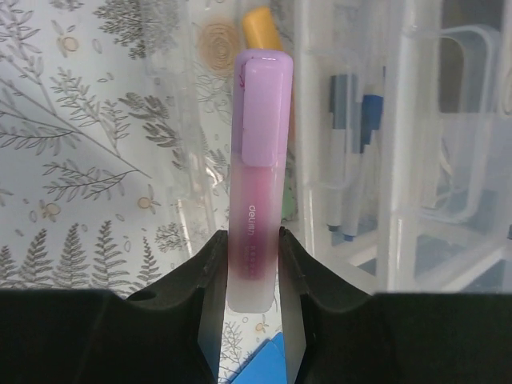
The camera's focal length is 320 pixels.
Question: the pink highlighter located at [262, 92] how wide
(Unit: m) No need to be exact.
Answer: 0.02 m

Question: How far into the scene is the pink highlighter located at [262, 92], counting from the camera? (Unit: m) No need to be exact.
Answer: 0.12 m

